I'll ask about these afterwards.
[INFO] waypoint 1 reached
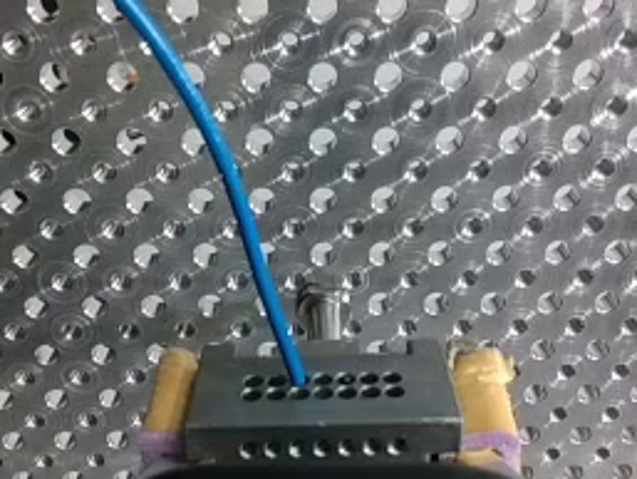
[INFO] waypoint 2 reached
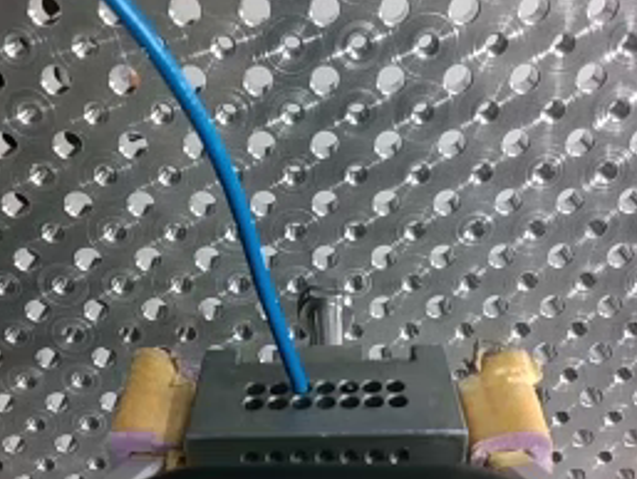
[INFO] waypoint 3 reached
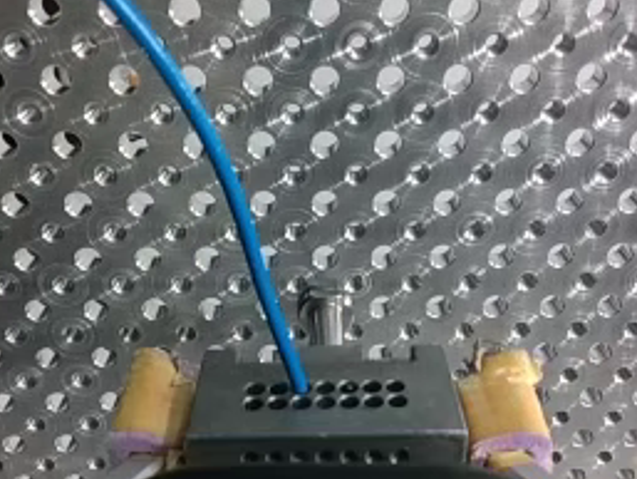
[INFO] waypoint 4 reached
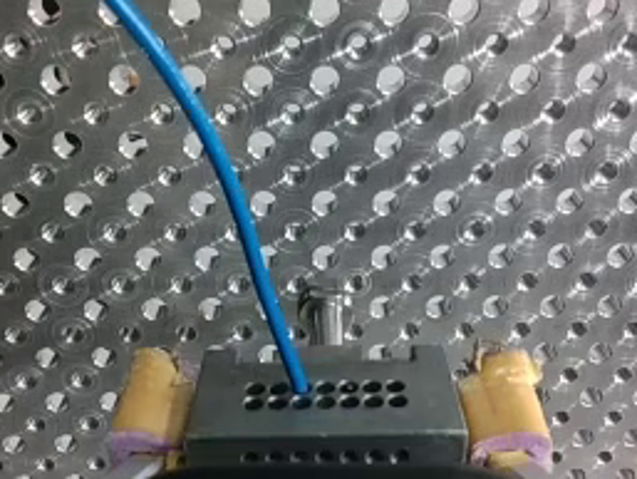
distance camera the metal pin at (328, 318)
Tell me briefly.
Looks like 25.5 cm.

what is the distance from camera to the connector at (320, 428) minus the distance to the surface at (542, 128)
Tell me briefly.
Approximately -13.2 cm.

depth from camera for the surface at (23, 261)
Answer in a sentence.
I'd say 25.6 cm.

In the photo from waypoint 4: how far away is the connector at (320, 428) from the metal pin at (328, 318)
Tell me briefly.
About 14.9 cm apart.

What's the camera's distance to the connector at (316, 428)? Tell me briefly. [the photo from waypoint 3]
10.7 cm.

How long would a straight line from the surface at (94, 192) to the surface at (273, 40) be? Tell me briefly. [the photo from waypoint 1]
Straight line: 7.6 cm.

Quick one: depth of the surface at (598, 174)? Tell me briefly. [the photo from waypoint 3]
Roughly 24.5 cm from the viewpoint.

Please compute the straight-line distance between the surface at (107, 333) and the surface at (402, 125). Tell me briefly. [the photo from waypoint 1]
About 12.8 cm.

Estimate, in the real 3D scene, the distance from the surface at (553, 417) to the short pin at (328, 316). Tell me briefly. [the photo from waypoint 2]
Around 10.4 cm, point to point.

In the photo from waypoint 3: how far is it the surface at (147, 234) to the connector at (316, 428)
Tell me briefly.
approx 15.7 cm

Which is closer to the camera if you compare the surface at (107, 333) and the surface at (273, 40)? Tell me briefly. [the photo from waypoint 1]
the surface at (273, 40)

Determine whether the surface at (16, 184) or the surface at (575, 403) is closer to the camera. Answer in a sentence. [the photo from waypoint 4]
The closer one is the surface at (16, 184).

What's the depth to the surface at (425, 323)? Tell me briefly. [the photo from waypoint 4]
Somewhere near 26.9 cm.

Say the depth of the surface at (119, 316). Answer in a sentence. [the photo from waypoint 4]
The depth is 26.4 cm.

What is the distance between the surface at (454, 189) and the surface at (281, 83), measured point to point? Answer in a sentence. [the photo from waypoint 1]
I'd say 6.7 cm.

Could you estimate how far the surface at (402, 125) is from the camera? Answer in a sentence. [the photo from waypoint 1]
It's roughly 23.7 cm from the lens.

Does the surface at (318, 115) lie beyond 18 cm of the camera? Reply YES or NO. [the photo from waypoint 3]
YES.

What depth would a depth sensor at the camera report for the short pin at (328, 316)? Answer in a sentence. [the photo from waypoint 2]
It's about 25.5 cm away.

